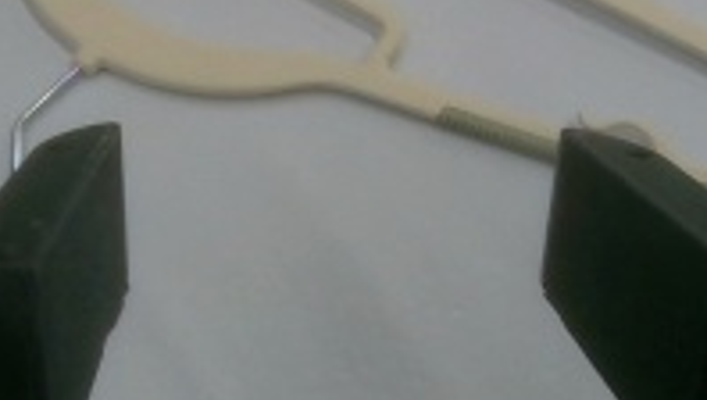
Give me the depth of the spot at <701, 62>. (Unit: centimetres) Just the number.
27.8
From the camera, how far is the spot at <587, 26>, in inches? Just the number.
10.9
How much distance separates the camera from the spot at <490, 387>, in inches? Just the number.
8.4
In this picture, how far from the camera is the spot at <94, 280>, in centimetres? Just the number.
8.4
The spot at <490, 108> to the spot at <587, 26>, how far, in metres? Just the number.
0.056
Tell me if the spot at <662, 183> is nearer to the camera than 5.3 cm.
Nope.
